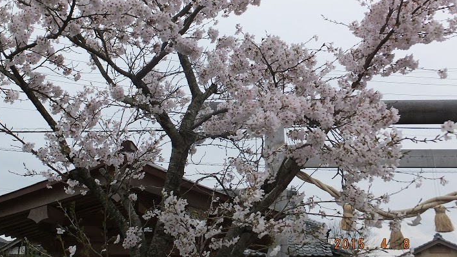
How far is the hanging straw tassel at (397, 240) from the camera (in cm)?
589.1
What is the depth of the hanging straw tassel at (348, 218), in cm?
349.2
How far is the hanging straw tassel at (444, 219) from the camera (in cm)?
635.5
